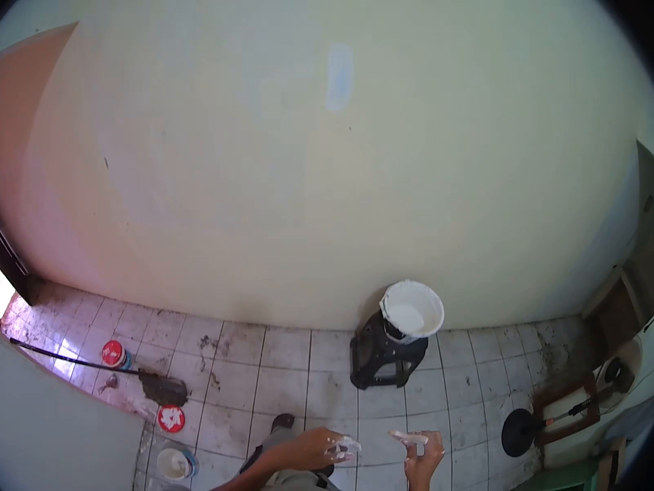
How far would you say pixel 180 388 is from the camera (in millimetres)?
1155

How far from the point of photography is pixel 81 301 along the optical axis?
1.57 meters

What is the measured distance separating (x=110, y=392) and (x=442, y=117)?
3610mm

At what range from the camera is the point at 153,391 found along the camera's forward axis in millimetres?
1101

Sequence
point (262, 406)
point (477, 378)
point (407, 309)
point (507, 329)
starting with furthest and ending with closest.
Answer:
point (507, 329) → point (477, 378) → point (262, 406) → point (407, 309)

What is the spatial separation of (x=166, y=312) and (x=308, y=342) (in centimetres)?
111.5

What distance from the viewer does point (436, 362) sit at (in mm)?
1478

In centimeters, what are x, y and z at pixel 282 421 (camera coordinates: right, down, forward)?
(-22.7, 96.4, 111.5)

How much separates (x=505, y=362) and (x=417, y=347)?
103.7 cm

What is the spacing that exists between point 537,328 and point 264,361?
2.24 m

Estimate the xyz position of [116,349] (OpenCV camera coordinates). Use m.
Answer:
(-1.360, 0.671, 1.093)

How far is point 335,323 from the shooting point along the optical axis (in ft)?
5.01

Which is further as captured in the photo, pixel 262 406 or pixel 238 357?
pixel 238 357

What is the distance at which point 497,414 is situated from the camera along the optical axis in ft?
3.60

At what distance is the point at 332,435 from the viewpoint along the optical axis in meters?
0.30

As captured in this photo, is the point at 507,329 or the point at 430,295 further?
the point at 507,329

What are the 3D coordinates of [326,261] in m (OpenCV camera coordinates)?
(-0.004, 0.078, 1.214)

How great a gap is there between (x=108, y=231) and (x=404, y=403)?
2.06 metres

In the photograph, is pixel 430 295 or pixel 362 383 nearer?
pixel 430 295

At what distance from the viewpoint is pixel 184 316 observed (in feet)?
5.17

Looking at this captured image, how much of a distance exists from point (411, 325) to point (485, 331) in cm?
120.0

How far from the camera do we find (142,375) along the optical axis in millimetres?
1147

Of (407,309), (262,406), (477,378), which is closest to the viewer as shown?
(407,309)
